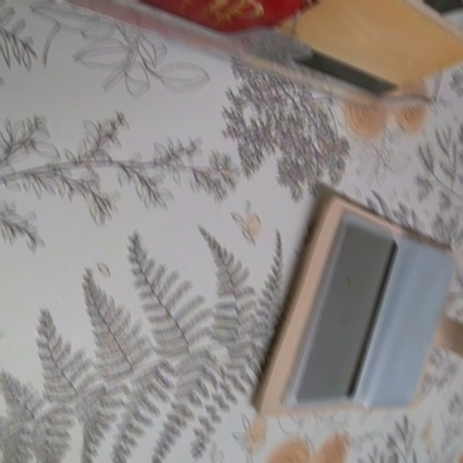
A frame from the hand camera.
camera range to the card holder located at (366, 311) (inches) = 10.7
